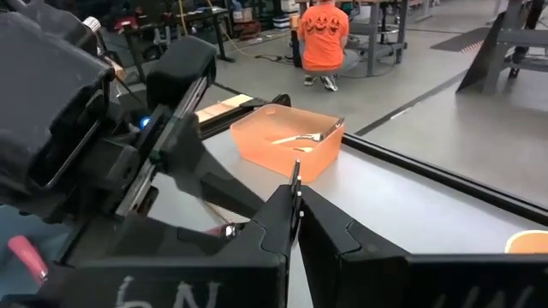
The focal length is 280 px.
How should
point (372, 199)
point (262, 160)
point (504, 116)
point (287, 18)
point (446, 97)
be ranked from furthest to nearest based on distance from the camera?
point (287, 18), point (446, 97), point (504, 116), point (262, 160), point (372, 199)

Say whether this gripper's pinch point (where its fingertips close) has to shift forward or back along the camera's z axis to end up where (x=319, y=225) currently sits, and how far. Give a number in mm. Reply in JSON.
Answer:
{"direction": "back", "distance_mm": 35}

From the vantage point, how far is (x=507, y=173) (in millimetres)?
1608

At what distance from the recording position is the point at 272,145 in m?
0.466

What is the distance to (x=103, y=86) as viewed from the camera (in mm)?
114

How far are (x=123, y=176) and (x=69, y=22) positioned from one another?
0.224 ft

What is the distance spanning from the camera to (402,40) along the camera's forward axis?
11.026 ft

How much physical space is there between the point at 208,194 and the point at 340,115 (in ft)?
7.888

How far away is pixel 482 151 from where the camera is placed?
1.814 meters

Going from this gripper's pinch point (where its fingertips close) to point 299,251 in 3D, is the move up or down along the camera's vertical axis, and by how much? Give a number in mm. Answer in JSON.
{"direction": "down", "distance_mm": 110}

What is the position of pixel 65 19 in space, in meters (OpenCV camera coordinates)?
(-0.076, -0.049, 0.102)

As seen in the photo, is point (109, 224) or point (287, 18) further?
point (287, 18)

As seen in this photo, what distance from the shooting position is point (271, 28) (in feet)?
17.977

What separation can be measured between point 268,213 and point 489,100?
298.7 centimetres

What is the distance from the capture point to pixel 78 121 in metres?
0.113

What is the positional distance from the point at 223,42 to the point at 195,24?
2.682ft

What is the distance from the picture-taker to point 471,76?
2499 mm

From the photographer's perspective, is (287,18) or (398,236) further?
(287,18)

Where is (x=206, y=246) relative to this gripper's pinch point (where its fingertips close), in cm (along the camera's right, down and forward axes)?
(-4.3, 2.9, 2.8)

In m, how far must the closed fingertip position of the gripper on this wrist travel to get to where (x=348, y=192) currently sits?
0.346

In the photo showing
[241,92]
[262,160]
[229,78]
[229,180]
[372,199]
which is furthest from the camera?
[229,78]

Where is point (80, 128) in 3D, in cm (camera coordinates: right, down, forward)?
(-8.3, -0.9, 11.9)

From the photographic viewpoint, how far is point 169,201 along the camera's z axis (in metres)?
0.464

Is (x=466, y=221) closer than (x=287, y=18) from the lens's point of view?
Yes

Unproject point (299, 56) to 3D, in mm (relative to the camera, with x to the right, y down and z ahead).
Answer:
(350, -1218, 3587)

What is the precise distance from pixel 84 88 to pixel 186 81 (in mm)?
61

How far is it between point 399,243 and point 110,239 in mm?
327
